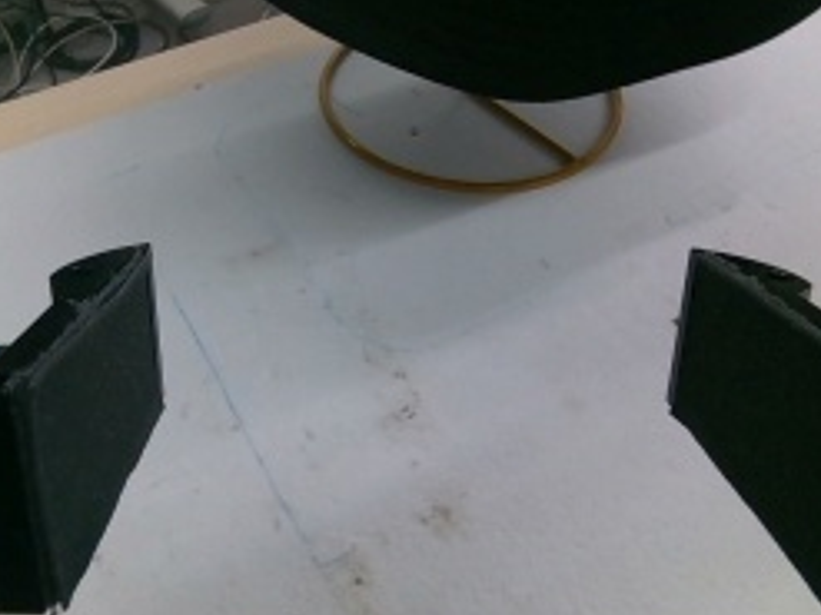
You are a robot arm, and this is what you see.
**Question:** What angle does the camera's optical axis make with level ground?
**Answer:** 53 degrees

